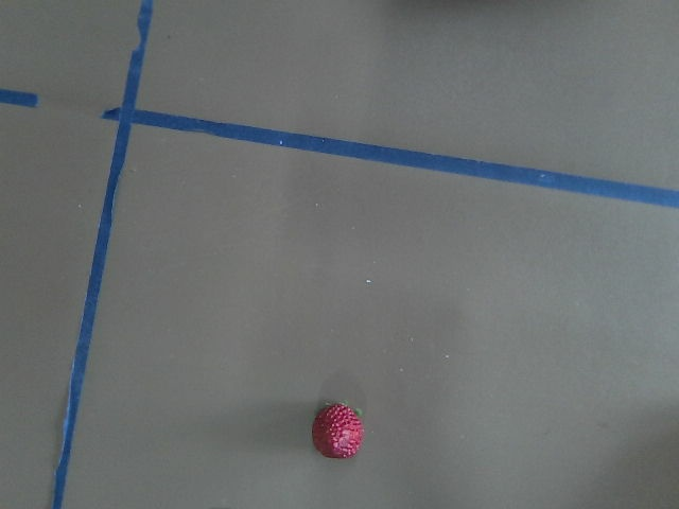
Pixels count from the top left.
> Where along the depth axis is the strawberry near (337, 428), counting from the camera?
~287 mm.
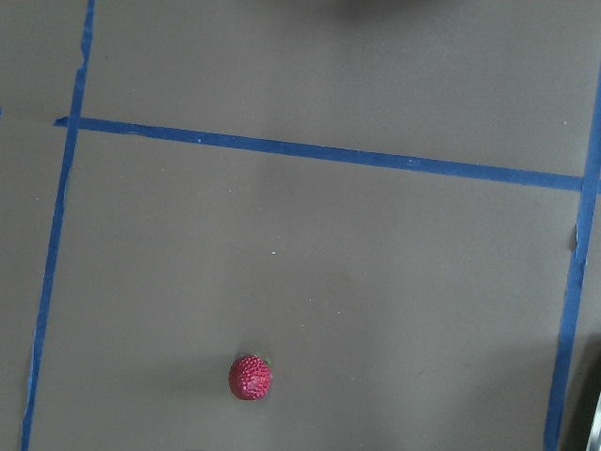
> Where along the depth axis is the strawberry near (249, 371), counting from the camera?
~312 mm.
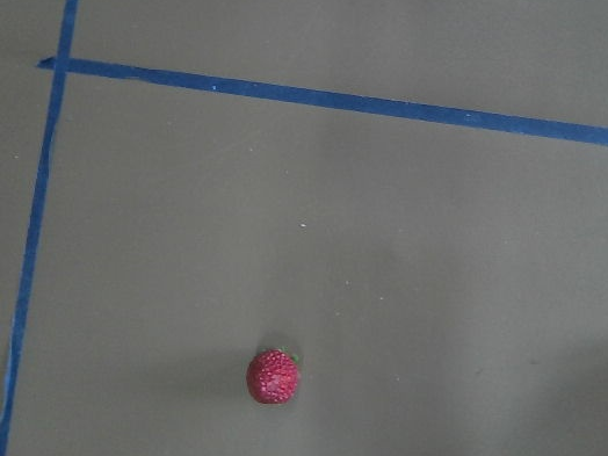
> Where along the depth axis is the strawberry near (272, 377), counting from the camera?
~314 mm.
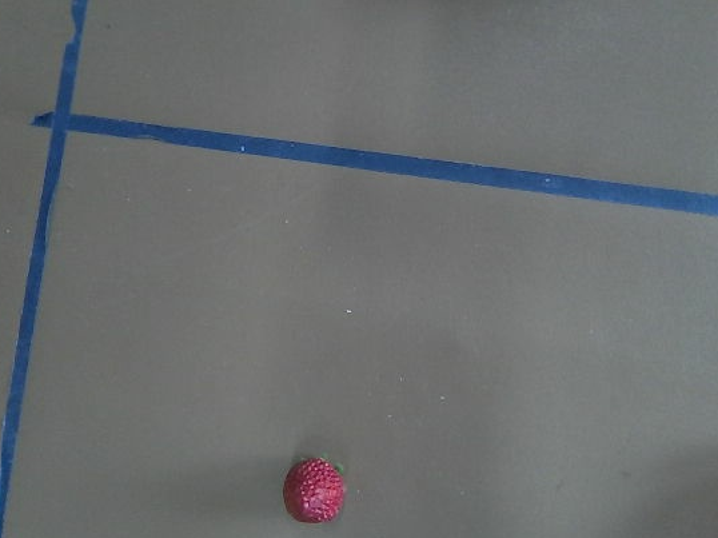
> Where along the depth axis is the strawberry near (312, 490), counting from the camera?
~304 mm.
